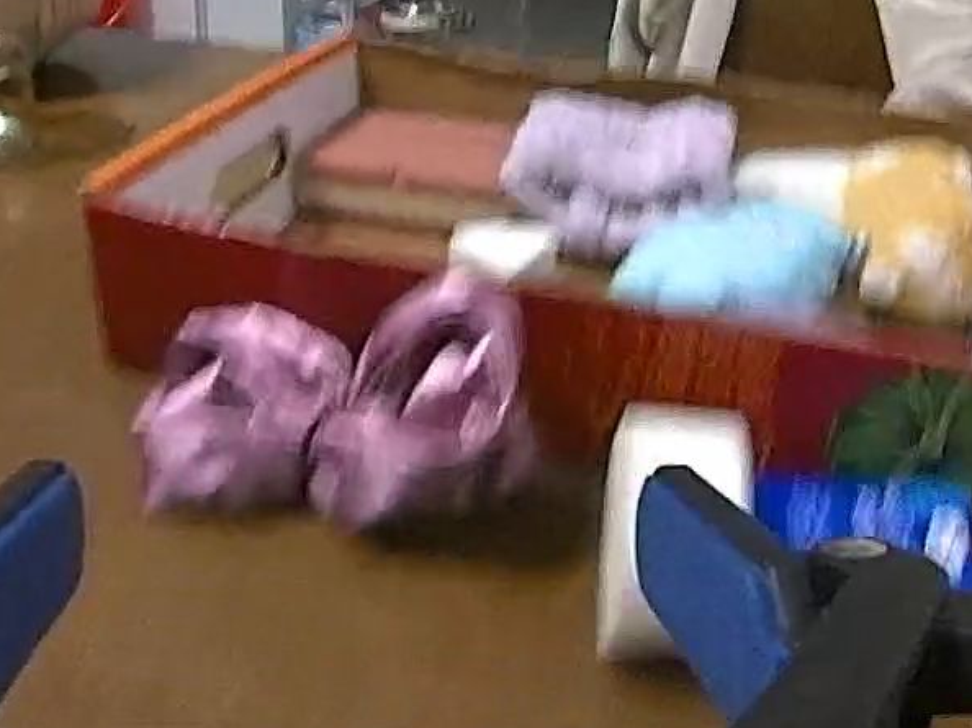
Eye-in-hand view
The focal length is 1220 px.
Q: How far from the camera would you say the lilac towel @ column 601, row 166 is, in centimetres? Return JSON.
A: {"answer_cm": 49.8}
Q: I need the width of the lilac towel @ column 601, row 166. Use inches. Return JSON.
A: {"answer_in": 3.7}
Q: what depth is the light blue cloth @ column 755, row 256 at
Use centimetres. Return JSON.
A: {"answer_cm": 41.6}
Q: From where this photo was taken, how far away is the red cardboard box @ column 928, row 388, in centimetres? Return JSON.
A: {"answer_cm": 31.0}
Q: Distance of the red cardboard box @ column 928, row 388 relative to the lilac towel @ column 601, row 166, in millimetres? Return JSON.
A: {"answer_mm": 208}
